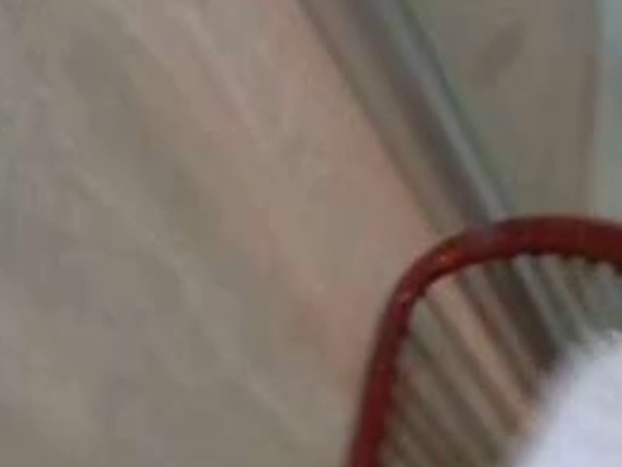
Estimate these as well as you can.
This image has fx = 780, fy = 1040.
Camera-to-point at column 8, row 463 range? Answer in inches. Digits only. 10.8
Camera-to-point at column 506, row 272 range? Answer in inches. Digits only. 20.3
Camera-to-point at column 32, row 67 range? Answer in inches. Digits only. 12.4
